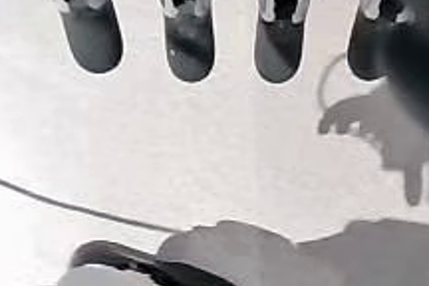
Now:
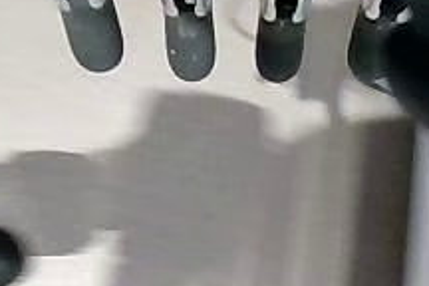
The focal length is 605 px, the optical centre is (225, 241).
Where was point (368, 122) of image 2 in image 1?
out of view
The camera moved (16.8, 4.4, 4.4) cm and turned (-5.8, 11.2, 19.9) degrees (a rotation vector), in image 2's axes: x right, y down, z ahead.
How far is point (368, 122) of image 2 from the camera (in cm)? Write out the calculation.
Same point in image 1: out of view, so can't triangulate
Estimated depth ≈ 78.8 cm
